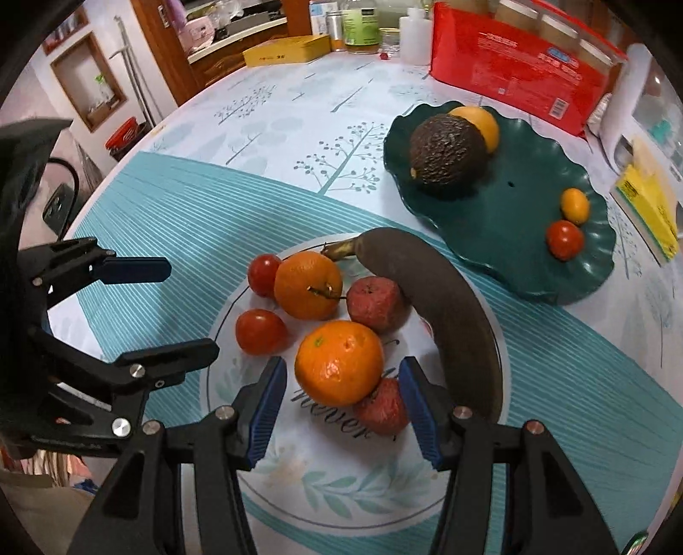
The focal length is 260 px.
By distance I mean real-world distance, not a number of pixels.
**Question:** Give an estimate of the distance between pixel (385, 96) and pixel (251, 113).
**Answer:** about 18.6 centimeters

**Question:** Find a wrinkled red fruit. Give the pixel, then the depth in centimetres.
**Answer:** (380, 412), 11.5 centimeters

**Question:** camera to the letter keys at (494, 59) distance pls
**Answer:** not found

